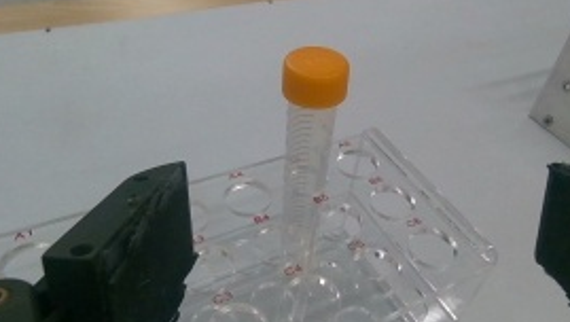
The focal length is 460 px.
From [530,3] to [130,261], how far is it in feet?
1.88

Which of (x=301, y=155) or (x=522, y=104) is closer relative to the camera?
(x=301, y=155)

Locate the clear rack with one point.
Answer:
(420, 246)

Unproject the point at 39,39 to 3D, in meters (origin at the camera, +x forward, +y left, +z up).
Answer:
(0.383, 0.194, 0.096)

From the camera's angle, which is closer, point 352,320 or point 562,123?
point 352,320

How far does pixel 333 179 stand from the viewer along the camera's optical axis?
181mm

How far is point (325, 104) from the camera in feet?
0.47

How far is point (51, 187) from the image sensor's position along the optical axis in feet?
0.87

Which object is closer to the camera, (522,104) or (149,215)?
(149,215)

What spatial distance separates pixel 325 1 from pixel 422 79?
0.511ft

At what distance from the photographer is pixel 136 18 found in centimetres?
46.4

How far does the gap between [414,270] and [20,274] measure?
0.12 metres

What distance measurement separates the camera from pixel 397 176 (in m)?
0.18

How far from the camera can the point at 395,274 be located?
15.1cm

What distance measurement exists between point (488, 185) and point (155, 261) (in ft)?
0.84

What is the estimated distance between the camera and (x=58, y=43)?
0.38 meters

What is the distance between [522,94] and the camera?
368 mm

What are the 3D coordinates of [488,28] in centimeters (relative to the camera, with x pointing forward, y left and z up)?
(45.6, -20.6, 13.4)
